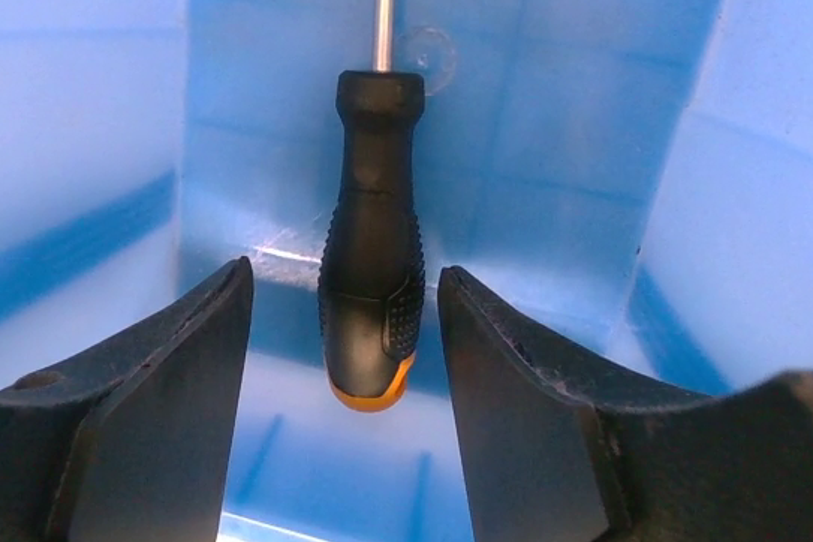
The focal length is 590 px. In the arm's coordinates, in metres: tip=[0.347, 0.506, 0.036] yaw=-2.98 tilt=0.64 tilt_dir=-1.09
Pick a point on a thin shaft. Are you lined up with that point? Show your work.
Thin shaft: at (388, 0)
Going straight down, the gripper lands at: (343, 276)
Error right in the picture ≈ 0.008 m
Error up in the picture ≈ 0.068 m
Picture right, in the arm's axes = (cos(yaw), sin(yaw)) = (cos(-2.98), sin(-2.98)) = (-0.987, -0.161)
Picture up, in the arm's axes = (-sin(yaw), cos(yaw)) = (0.161, -0.987)
Move = error right * picture right + error up * picture up = 0.008 * (-0.987, -0.161) + 0.068 * (0.161, -0.987) = (0.003, -0.068) m
Goal = tip + move = (0.347, 0.506) + (0.003, -0.068) = (0.350, 0.438) m
Length of the move = sqrt(0.003^2 + (-0.068)^2) = 0.068 m
Lined up (within 0.02 m)? 0.068 >= 0.02, so no
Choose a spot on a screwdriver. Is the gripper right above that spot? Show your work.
Screwdriver: at (372, 262)
Going straight down, the gripper lands at: (343, 276)
Error right in the picture ≈ 0.010 m
Error up in the picture ≈ 0.009 m
Picture right, in the arm's axes = (cos(yaw), sin(yaw)) = (cos(-2.98), sin(-2.98)) = (-0.987, -0.161)
Picture up, in the arm's axes = (-sin(yaw), cos(yaw)) = (0.161, -0.987)
Move = error right * picture right + error up * picture up = 0.010 * (-0.987, -0.161) + 0.009 * (0.161, -0.987) = (-0.008, -0.010) m
Goal = tip + move = (0.347, 0.506) + (-0.008, -0.010) = (0.339, 0.496) m
Length of the move = sqrt((-0.008)^2 + (-0.010)^2) = 0.013 m
Lined up (within 0.02 m)? 0.013 < 0.02, so yes
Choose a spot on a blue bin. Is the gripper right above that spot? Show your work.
Blue bin: at (192, 9)
Going straight down, the gripper lands at: (343, 276)
Error right in the picture ≈ -0.045 m
Error up in the picture ≈ 0.066 m
Picture right, in the arm's axes = (cos(yaw), sin(yaw)) = (cos(-2.98), sin(-2.98)) = (-0.987, -0.161)
Picture up, in the arm's axes = (-sin(yaw), cos(yaw)) = (0.161, -0.987)
Move = error right * picture right + error up * picture up = -0.045 * (-0.987, -0.161) + 0.066 * (0.161, -0.987) = (0.055, -0.058) m
Goal = tip + move = (0.347, 0.506) + (0.055, -0.058) = (0.402, 0.448) m
Length of the move = sqrt(0.055^2 + (-0.058)^2) = 0.080 m
Lined up (within 0.02 m)? 0.080 >= 0.02, so no
